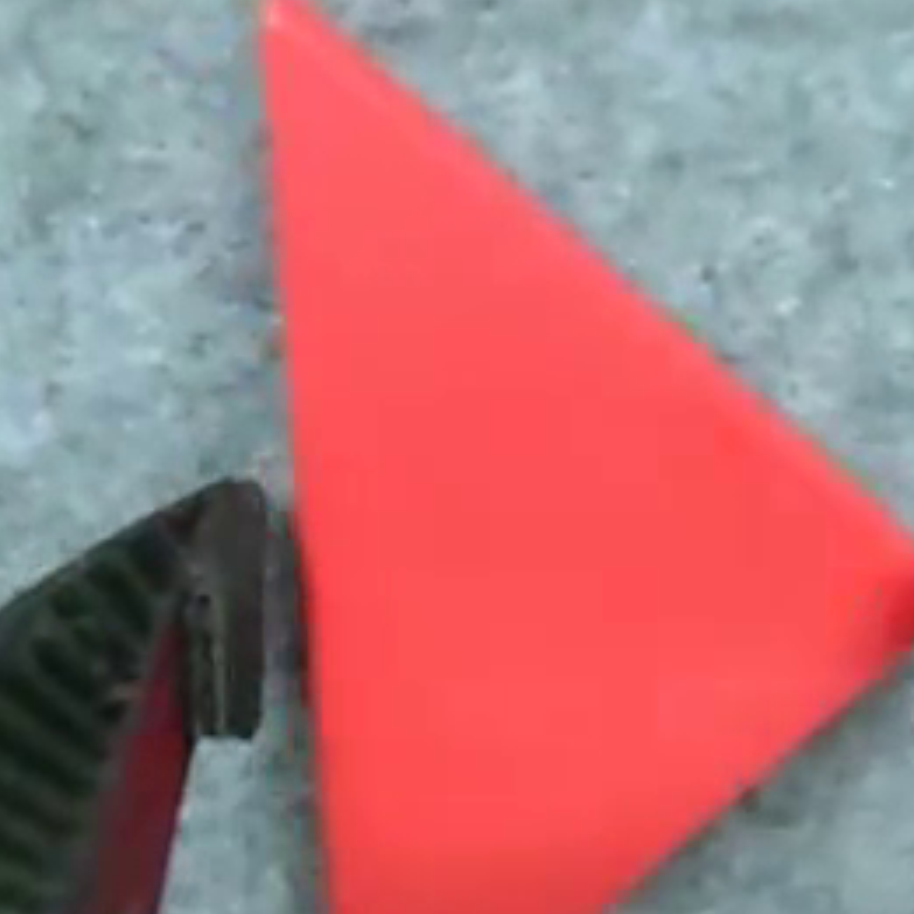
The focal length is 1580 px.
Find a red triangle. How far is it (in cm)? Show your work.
Pixel: (597, 590)
Edge pixels: (303, 533), (858, 488)
Apparent size = √((858 - 303)² + (533 - 488)²) = 557 px
Physical size ≈ 3.9 cm
Depth = focal length × physical size / apparent size = 1580 × 3.9 / 557 = 11.1 cm
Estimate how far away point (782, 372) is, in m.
0.119
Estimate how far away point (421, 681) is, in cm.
11.4
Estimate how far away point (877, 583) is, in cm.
11.2
